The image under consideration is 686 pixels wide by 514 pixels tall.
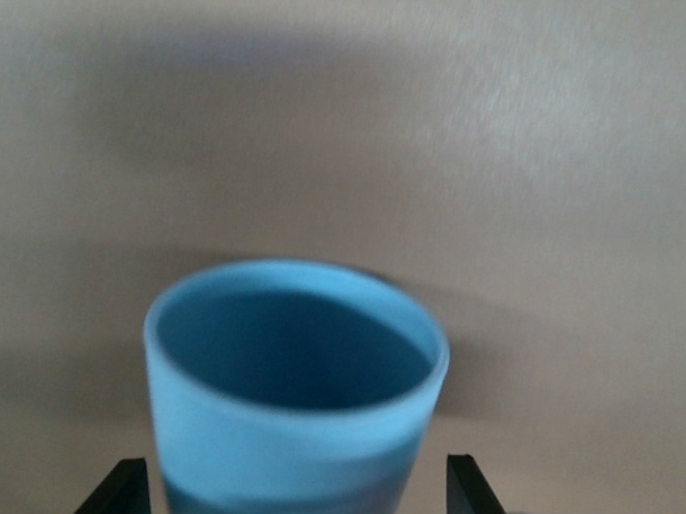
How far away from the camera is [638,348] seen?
0.172 metres

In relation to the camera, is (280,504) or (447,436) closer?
(280,504)

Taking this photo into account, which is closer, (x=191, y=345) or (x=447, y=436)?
(x=191, y=345)

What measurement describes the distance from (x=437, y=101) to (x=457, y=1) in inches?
1.03

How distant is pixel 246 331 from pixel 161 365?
1.89 inches

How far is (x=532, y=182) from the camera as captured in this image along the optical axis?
0.513ft

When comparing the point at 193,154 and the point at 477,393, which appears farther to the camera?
the point at 477,393

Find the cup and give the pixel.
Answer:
(296, 411)

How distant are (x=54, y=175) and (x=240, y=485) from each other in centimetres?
11.3

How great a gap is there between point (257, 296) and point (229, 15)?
3.29 inches

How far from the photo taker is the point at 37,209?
0.536 feet

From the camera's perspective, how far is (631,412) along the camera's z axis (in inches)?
7.08

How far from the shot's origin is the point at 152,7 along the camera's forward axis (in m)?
0.144

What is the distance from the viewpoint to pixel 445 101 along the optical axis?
150mm

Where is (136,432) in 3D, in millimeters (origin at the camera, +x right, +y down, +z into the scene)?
(-79, 67, 189)

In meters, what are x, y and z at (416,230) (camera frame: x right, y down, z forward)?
(0.023, -0.008, 0.162)

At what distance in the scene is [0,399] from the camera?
186mm

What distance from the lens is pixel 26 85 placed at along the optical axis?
5.97 inches
